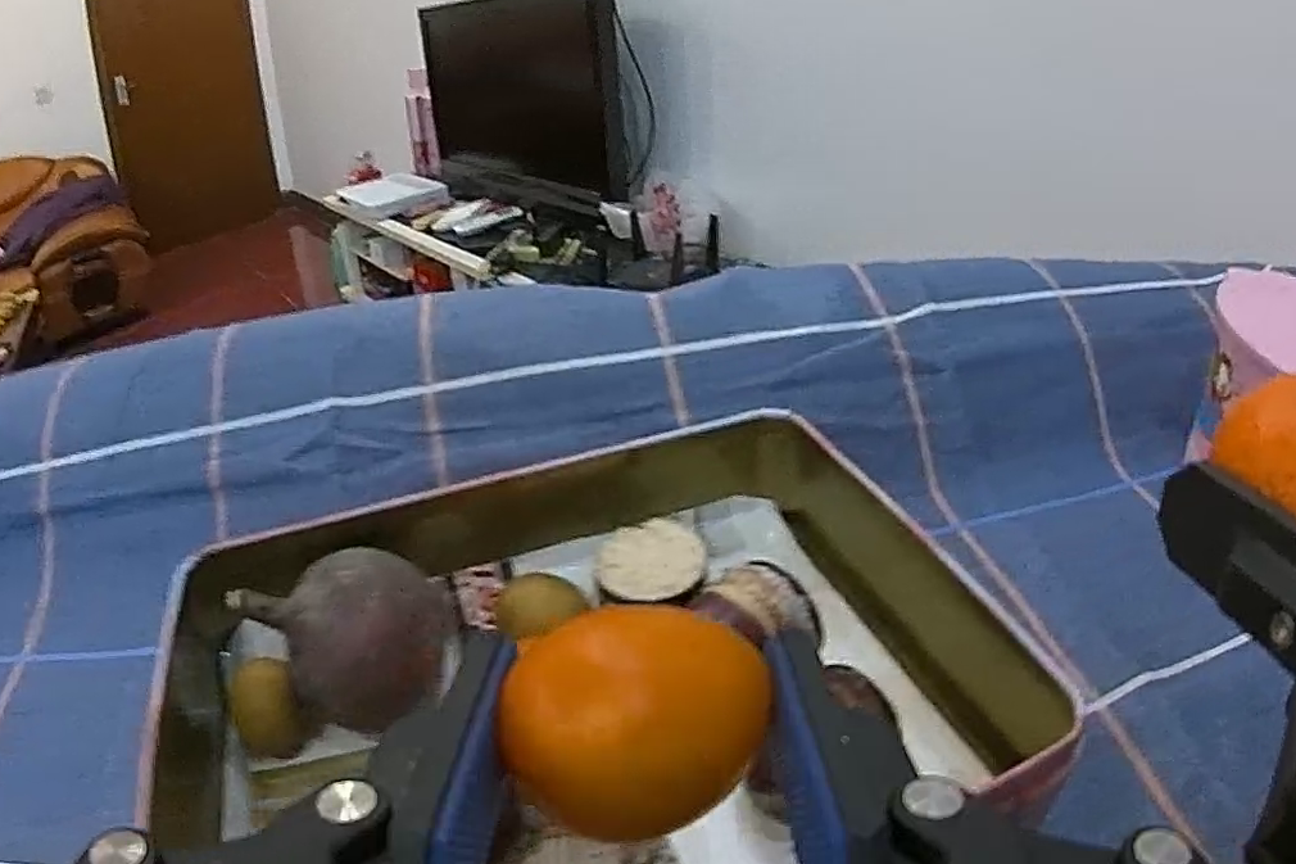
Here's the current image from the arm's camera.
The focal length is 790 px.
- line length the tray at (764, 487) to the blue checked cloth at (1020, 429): 5 in
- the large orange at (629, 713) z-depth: 4 in
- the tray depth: 11 in
